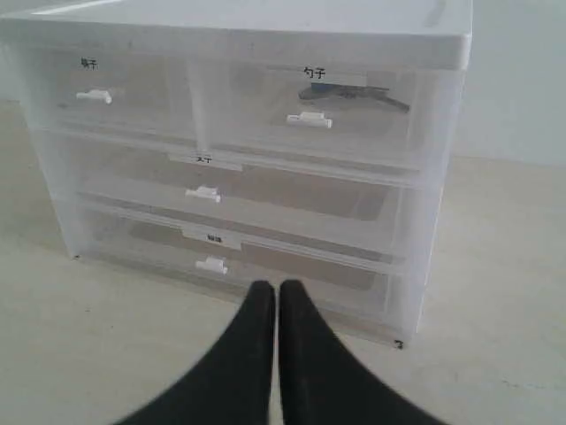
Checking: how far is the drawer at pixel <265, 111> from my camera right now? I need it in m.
about 0.311 m
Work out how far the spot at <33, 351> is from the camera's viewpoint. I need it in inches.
about 13.6 in
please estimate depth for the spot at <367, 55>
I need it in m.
about 0.253 m
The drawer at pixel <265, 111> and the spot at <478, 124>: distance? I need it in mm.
about 434 mm
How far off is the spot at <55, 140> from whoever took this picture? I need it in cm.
about 41.1 cm
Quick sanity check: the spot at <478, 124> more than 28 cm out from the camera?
yes
